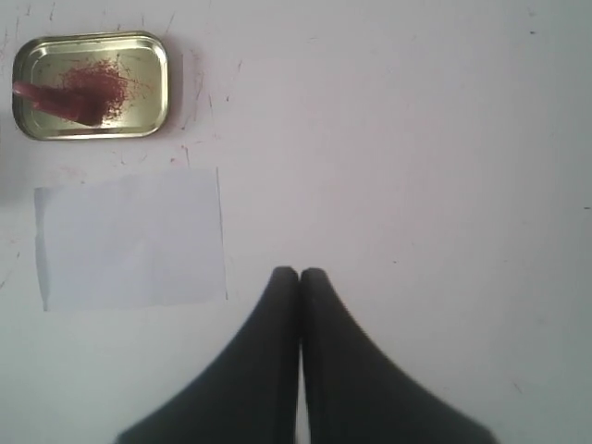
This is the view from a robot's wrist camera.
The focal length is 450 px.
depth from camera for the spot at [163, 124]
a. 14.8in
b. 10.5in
a
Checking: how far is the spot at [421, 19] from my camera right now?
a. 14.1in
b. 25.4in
a
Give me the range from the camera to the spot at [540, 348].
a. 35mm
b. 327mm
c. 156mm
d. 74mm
b
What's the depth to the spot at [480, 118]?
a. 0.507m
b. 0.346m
b
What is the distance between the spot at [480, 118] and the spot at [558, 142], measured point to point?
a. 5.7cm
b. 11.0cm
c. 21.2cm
a
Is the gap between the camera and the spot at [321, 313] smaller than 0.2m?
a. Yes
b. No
a
